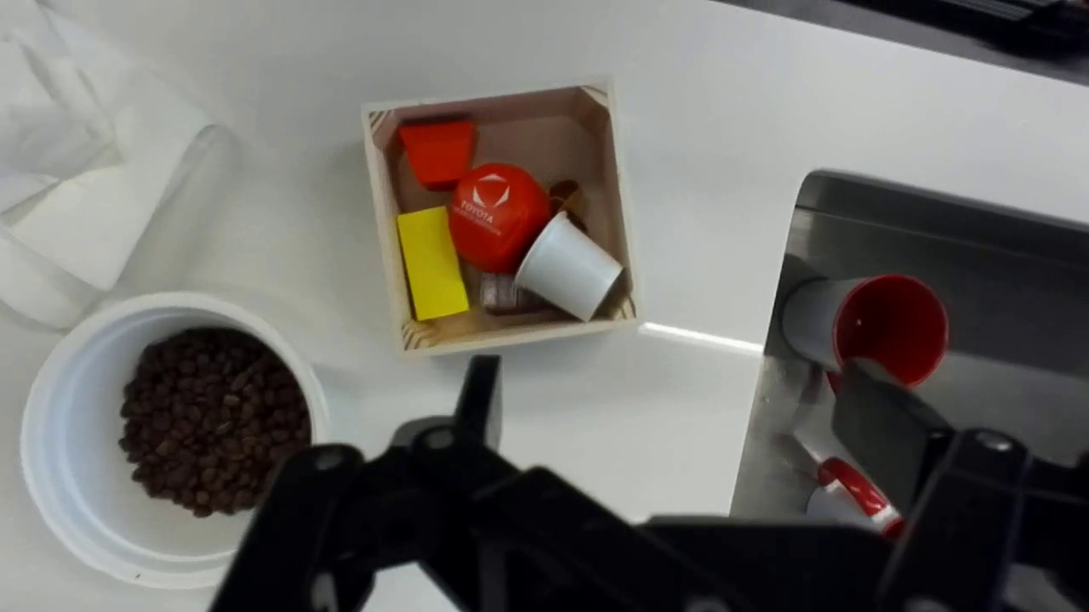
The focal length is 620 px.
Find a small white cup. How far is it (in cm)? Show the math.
Position in the image: (568, 270)
Edges: (534, 243), (608, 291)
Apparent size = sqrt((608 - 534)^2 + (291 - 243)^2) = 88 px
Actual size: about 4.7 cm
Depth = focal length * actual size / apparent size = 620 * 4.7 / 88 = 33.1 cm
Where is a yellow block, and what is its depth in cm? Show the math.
Position in the image: (436, 286)
Edges: (421, 211), (443, 315)
Apparent size = sqrt((443 - 421)^2 + (315 - 211)^2) = 106 px
Actual size: about 6.0 cm
Depth = focal length * actual size / apparent size = 620 * 6.0 / 106 = 35.1 cm
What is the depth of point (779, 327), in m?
0.575
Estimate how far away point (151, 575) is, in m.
0.320
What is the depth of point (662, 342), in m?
0.391
